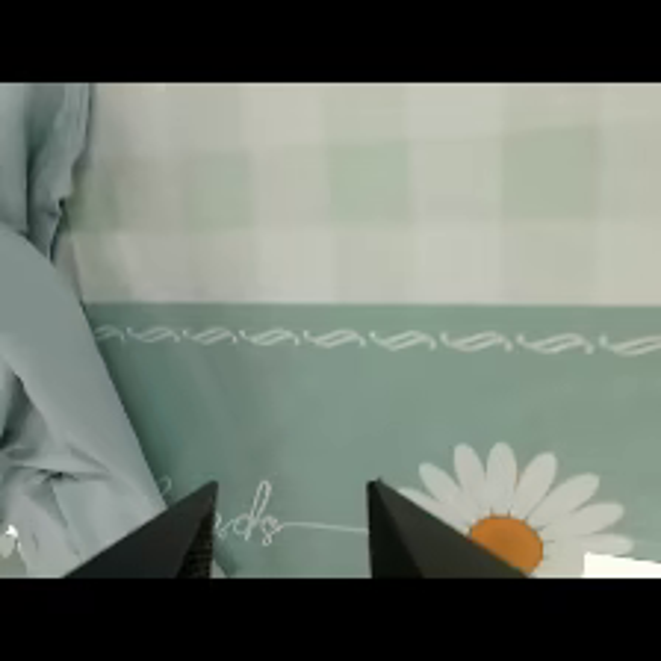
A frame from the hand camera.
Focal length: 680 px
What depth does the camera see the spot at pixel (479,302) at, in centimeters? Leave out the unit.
33.2

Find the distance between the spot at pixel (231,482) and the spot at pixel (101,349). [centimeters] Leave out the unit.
11.1

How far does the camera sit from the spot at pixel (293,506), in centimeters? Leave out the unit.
39.8

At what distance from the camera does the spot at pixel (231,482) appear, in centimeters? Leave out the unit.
40.5

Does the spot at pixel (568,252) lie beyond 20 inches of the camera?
nope

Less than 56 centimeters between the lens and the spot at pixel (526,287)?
yep

